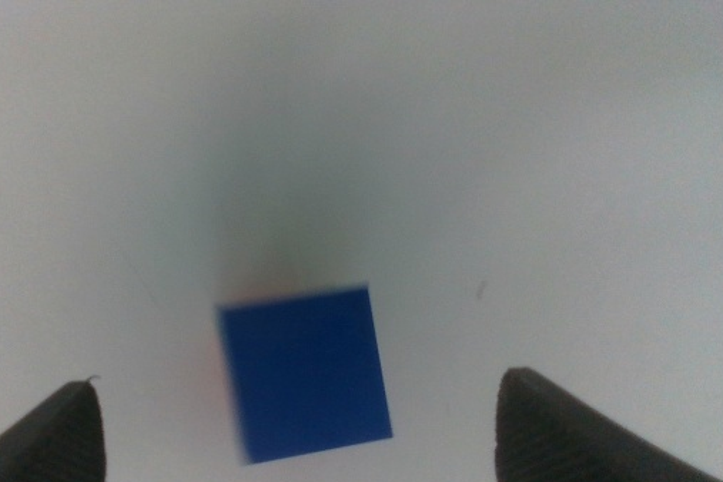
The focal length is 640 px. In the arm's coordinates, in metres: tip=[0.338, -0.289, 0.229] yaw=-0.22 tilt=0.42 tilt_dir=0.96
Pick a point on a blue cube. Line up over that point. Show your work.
Blue cube: at (305, 370)
Going straight down, the gripper lands at: (224, 329)
Offset right in the image ≈ 0.021 m
Offset up in the image ≈ -0.005 m
Image right, in the arm's axes = (cos(yaw), sin(yaw)) = (cos(-0.22), sin(-0.22)) = (0.976, -0.218)
Image up, in the arm's axes = (-sin(yaw), cos(yaw)) = (0.218, 0.976)
Move = offset right × image right + offset up × image up = 0.021 × (0.976, -0.218) + (-0.005) × (0.218, 0.976) = (0.019, -0.009) m
Target = tip + move = (0.338, -0.289) + (0.019, -0.009) = (0.357, -0.298) m
Length of the move = √(0.019² + (-0.009)²) = 0.021 m
Lined up to begin with (within 0.02 m)? 0.021 ≥ 0.02, so no
